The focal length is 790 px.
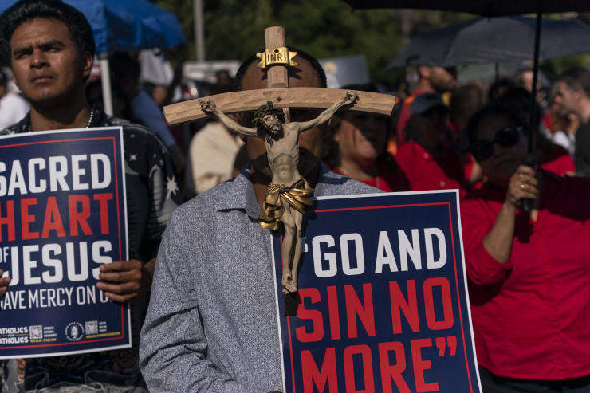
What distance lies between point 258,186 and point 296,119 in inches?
7.4

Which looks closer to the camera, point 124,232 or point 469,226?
point 124,232

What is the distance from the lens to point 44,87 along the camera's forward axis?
2.63 meters

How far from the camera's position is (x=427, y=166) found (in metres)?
5.12

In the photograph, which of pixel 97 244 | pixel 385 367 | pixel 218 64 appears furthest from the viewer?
pixel 218 64

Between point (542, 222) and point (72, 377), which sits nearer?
point (72, 377)

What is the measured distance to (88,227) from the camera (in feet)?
8.11

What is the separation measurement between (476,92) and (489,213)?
4.55m

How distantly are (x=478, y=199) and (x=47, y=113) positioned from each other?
176 centimetres

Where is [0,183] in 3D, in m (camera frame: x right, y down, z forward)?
(-0.94, -0.04, 2.48)

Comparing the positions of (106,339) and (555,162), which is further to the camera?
(555,162)

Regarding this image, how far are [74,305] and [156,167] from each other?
55 centimetres

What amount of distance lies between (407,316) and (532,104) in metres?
1.73

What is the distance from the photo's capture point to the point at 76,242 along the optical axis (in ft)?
8.11

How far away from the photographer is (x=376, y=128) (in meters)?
4.26

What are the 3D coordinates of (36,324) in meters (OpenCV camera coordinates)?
(-0.82, 0.41, 2.46)

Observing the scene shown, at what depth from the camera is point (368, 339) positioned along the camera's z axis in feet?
6.00

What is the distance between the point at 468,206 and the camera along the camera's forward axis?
3.32m

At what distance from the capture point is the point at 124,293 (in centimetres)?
249

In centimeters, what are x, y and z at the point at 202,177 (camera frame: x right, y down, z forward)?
(-77, -16, 653)

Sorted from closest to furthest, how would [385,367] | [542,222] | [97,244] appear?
[385,367]
[97,244]
[542,222]

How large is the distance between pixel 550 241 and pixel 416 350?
4.86 feet

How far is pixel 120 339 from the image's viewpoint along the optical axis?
252 cm
